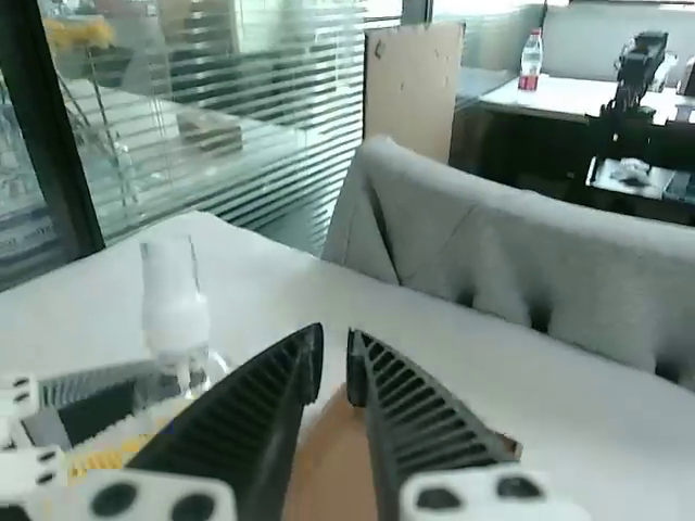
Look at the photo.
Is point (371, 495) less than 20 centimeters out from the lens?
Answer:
No.
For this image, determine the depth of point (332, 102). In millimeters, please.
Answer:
1114 millimeters from the camera.
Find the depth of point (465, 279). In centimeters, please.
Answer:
It's about 59.8 centimeters away.
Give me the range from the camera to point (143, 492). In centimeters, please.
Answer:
I'd say 7.2 centimeters.
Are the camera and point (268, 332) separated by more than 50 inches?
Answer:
No.
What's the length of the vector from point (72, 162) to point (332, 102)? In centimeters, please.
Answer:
Around 58.9 centimeters, point to point.
